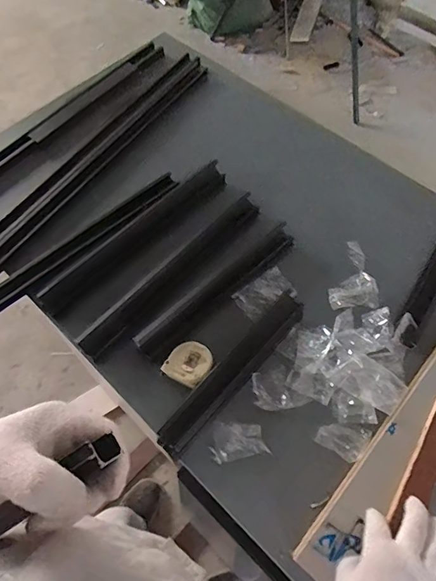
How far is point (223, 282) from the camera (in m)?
0.703
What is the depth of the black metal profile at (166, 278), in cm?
71.6
